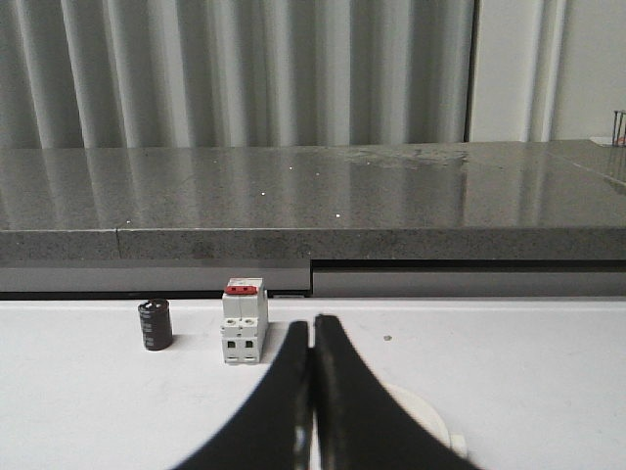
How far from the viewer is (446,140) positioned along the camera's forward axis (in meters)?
1.073

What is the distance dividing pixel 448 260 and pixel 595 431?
24.9 centimetres

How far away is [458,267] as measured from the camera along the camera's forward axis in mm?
591

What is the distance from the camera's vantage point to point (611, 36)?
102.3cm

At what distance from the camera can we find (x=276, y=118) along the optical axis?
42.10 inches

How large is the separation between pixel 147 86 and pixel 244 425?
111.0 cm

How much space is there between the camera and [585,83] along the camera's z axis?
105.8cm

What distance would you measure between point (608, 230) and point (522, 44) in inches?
24.37

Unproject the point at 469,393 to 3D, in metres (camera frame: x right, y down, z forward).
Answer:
(0.140, 0.149, 0.426)

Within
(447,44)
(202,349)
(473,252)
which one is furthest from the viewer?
(447,44)

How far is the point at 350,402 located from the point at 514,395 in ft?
1.320

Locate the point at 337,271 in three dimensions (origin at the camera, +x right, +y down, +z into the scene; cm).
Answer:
(3.5, 6.0, 59.7)

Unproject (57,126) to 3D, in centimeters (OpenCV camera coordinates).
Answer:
(-57.3, -21.9, 110.1)

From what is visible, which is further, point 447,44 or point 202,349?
point 447,44

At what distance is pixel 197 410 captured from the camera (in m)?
0.415

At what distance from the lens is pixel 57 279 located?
61.5cm

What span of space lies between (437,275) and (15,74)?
1.047 meters

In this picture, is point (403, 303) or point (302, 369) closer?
point (302, 369)

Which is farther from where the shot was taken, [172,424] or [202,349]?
[202,349]

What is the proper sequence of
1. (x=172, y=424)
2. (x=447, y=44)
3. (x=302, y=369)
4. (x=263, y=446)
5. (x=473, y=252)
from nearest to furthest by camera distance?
1. (x=263, y=446)
2. (x=302, y=369)
3. (x=172, y=424)
4. (x=473, y=252)
5. (x=447, y=44)

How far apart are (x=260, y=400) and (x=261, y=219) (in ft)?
1.719

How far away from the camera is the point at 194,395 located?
43.5 centimetres

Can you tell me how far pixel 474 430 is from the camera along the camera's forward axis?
0.383 metres
